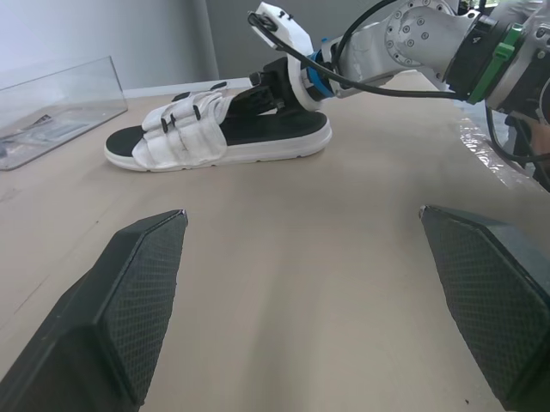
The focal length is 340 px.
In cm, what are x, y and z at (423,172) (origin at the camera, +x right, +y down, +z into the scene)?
(14.2, -3.3, 32.5)

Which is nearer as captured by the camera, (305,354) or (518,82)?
(305,354)

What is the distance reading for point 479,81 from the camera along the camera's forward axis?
0.25m

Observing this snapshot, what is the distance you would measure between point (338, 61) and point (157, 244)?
290mm

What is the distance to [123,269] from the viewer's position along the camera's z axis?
6.3cm

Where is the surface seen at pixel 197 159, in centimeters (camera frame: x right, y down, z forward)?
(-8.4, -5.0, 35.9)

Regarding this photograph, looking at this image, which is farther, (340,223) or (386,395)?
(340,223)

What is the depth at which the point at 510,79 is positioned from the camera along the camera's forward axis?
238 millimetres

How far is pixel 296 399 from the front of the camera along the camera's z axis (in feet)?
0.52

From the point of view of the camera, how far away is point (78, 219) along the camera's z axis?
1.035 feet

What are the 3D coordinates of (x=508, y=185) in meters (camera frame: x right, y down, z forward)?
(0.201, -0.017, 0.290)

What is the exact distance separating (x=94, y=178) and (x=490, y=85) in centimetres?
40.9

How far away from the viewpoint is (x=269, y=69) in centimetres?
34.7

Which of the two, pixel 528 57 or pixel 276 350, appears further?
pixel 528 57

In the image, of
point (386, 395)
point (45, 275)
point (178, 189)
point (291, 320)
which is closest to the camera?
point (386, 395)

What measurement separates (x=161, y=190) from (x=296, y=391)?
0.823ft

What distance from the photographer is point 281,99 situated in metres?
0.35

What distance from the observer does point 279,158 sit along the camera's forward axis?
371mm

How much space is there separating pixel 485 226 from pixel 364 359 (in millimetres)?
123

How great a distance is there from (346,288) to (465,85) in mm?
183

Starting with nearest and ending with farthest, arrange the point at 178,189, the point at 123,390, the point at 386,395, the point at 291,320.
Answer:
the point at 123,390
the point at 386,395
the point at 291,320
the point at 178,189

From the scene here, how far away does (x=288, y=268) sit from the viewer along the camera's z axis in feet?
0.75

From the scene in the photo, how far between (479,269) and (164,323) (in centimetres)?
7.3
